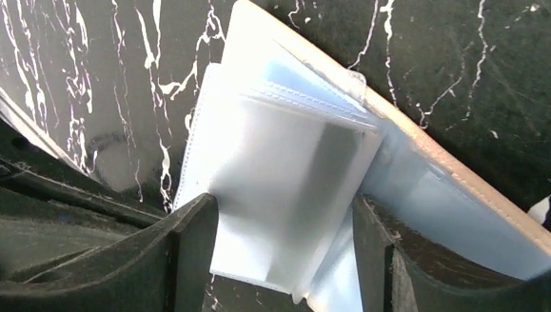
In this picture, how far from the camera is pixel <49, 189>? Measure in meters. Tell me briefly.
Around 0.165 m.
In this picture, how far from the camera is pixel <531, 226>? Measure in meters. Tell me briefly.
Around 0.108 m.
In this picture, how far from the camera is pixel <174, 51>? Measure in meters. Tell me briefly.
Around 0.215 m.
